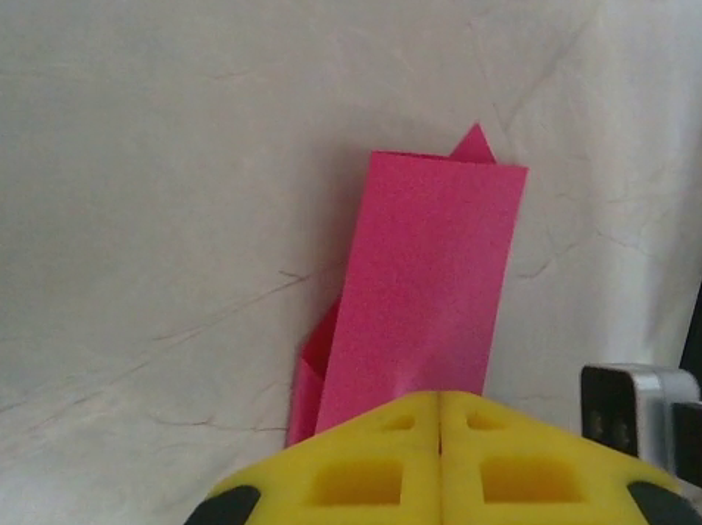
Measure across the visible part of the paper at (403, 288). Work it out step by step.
Real size ≈ 3.8 cm
Edge pixels: (347, 277), (497, 307)
Size in the image = √((497 − 347)² + (307 − 277)²) = 153 px
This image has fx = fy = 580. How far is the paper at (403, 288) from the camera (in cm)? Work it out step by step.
Depth = focal length × real size ÷ size in the image = 580 × 3.8 ÷ 153 = 14.4 cm
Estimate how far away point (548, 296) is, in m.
0.255
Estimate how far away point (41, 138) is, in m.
0.099
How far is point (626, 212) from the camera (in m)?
0.303
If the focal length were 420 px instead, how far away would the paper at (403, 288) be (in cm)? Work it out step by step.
Depth = focal length × real size ÷ size in the image = 420 × 3.8 ÷ 153 = 10.4 cm
